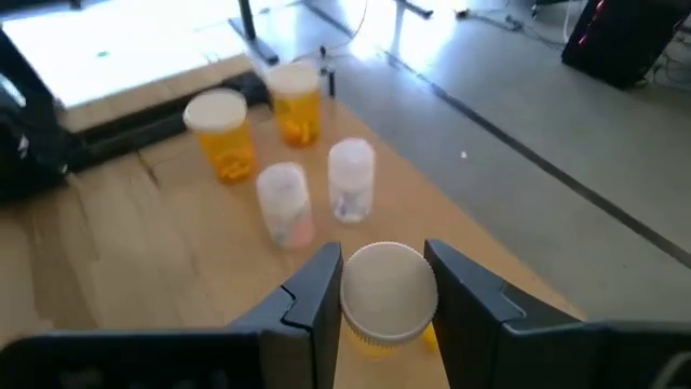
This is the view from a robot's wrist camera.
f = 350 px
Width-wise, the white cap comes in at 2.5 cm.
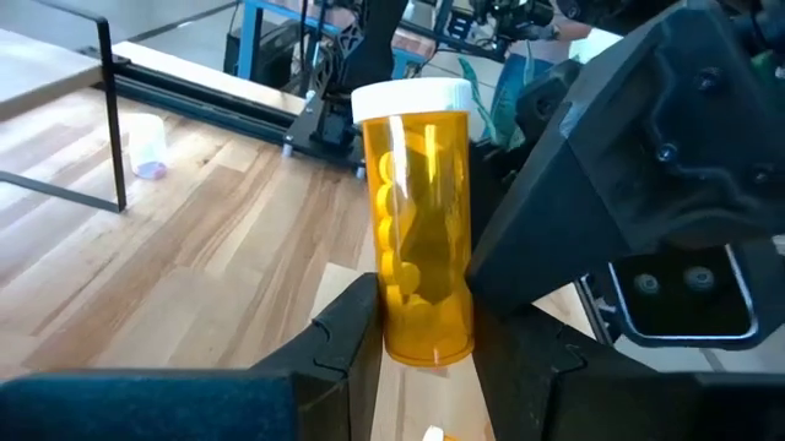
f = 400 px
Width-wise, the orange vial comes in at 2.2 cm.
